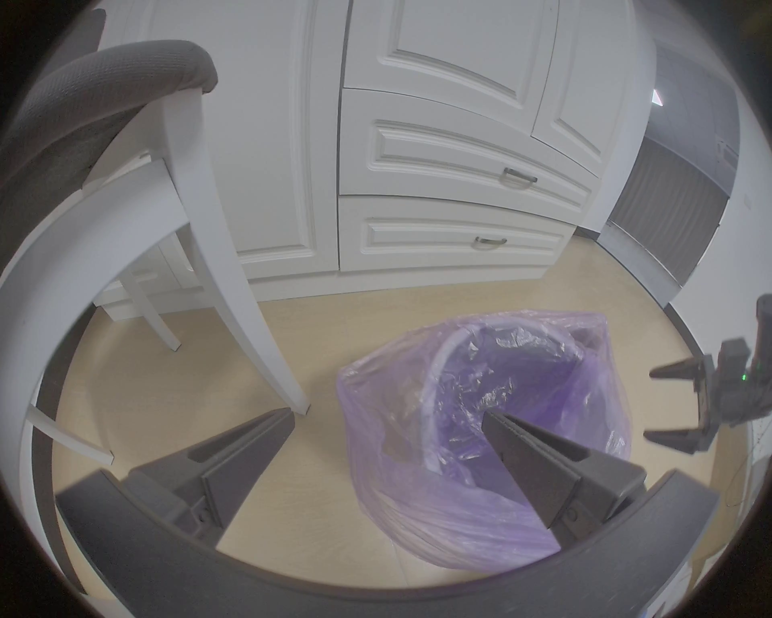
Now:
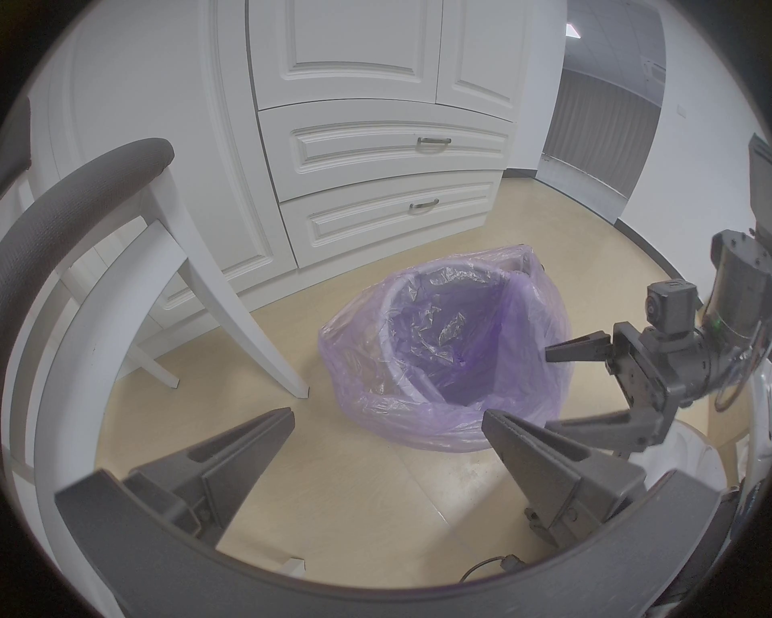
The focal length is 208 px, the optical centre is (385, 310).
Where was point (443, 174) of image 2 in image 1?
[519, 213]
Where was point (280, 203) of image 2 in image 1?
[340, 196]
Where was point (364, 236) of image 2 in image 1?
[419, 258]
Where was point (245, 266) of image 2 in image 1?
[284, 252]
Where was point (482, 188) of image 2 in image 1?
[551, 239]
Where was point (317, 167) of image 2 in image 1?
[390, 168]
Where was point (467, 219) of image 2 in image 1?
[527, 268]
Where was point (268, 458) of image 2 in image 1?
on the gripper
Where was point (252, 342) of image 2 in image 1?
[256, 350]
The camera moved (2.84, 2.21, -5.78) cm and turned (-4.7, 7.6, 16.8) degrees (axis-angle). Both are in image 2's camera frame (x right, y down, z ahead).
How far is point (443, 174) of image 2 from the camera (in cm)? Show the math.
Same point in image 1: (519, 213)
Lens distortion: too large to triangulate
Depth by eye ~ 53.1 cm
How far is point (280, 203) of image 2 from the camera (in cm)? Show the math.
Same point in image 1: (340, 196)
Lens distortion: too large to triangulate
Depth by eye ~ 37.5 cm
